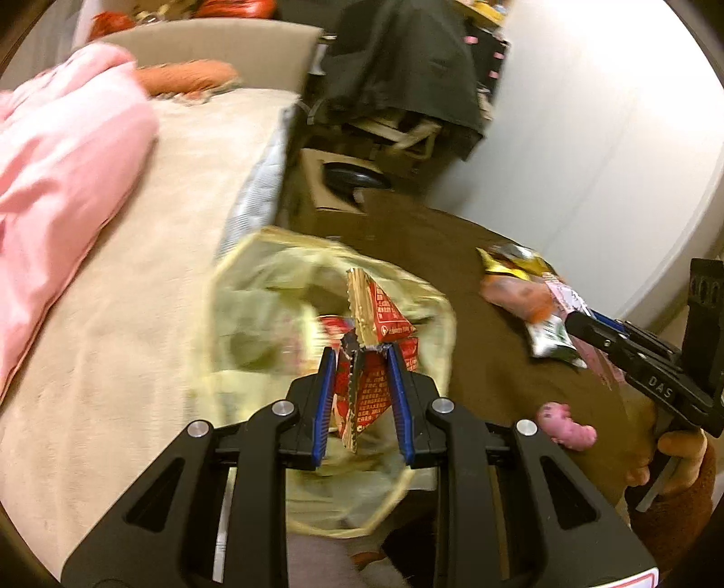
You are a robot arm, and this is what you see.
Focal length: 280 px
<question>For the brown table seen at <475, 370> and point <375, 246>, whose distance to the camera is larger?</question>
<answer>point <375, 246></answer>
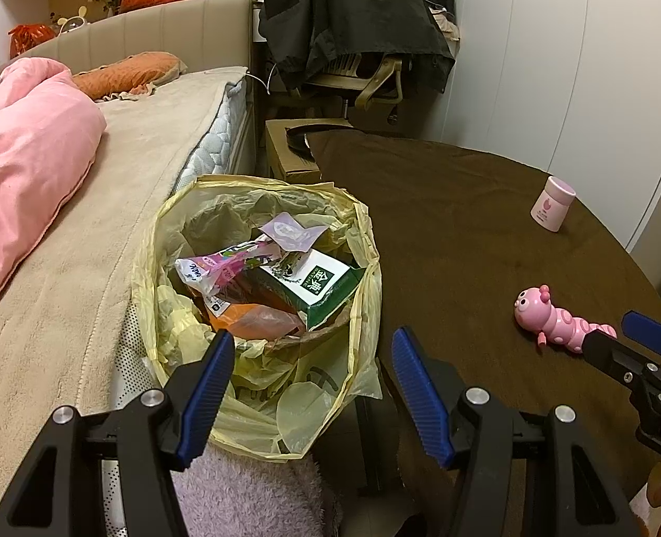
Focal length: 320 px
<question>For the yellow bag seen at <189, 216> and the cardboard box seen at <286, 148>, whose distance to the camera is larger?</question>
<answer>cardboard box</answer>
